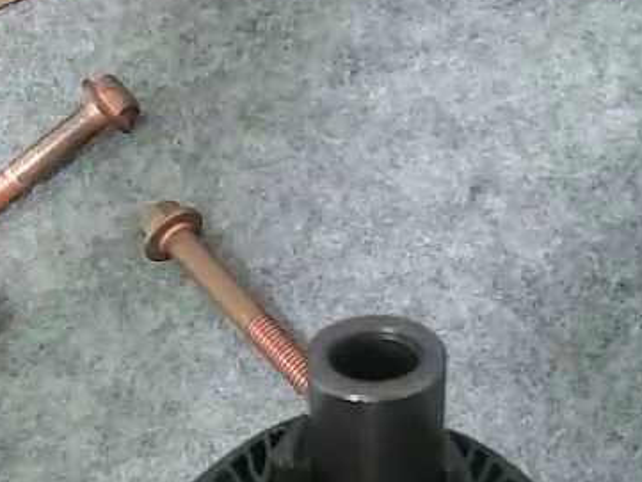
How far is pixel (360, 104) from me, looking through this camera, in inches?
about 10.5 in
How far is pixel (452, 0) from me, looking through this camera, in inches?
about 10.7 in
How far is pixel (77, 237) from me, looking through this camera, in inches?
about 10.9 in
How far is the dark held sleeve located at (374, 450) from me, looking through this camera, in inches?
about 4.2 in
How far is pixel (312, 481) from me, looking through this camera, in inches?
about 4.6 in
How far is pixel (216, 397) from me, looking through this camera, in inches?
about 9.5 in
